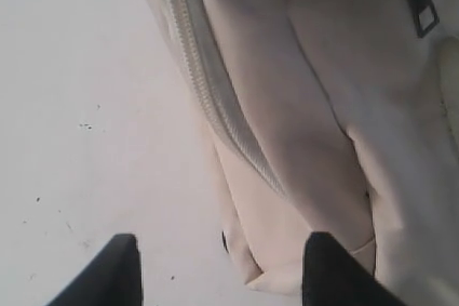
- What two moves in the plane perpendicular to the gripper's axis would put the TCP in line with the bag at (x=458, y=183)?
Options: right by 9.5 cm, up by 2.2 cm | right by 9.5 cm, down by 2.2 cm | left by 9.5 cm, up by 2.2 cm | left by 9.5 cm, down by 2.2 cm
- right by 9.5 cm, down by 2.2 cm
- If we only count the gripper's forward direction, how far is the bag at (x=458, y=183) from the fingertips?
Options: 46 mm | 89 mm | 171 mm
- 89 mm
